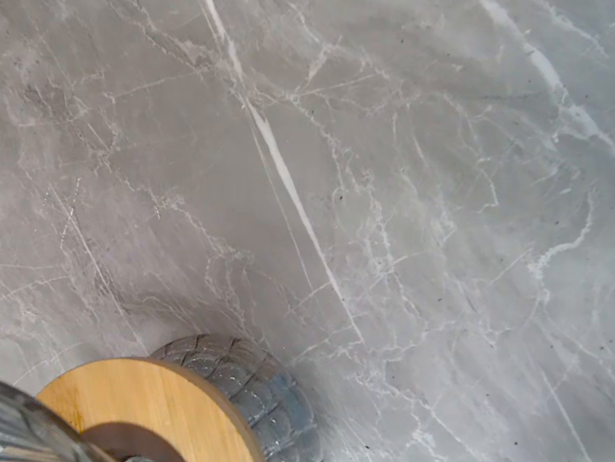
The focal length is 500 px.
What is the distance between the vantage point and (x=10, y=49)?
31.2 centimetres

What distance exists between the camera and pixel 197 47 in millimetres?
294

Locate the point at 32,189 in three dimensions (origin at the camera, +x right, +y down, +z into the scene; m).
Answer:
(-0.169, -0.024, 0.292)

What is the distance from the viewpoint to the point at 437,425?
0.786 ft

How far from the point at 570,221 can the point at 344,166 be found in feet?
0.34

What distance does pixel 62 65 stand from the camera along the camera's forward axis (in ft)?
1.00

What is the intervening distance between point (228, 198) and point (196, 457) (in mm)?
154

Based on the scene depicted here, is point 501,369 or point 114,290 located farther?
point 114,290

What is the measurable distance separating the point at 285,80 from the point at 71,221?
5.69 inches

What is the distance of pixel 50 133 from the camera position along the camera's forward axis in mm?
297

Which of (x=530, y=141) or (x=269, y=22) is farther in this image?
(x=269, y=22)

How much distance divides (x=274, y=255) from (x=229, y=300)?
3.3 centimetres

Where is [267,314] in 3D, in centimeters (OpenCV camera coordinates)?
(-2.2, 4.1, 26.0)

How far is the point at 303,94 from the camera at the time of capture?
280 millimetres

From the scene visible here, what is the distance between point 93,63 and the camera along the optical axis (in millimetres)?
302

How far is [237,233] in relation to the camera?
270 mm

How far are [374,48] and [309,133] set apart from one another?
0.167ft

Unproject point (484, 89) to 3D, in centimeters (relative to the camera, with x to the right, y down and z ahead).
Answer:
(8.2, -6.1, 26.9)

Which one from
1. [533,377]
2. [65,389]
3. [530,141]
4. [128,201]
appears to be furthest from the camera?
[128,201]

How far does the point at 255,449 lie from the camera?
0.477 ft

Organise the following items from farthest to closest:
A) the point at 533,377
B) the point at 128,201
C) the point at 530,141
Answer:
the point at 128,201, the point at 530,141, the point at 533,377

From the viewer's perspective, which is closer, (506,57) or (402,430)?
(402,430)

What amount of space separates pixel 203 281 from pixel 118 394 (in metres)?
0.12
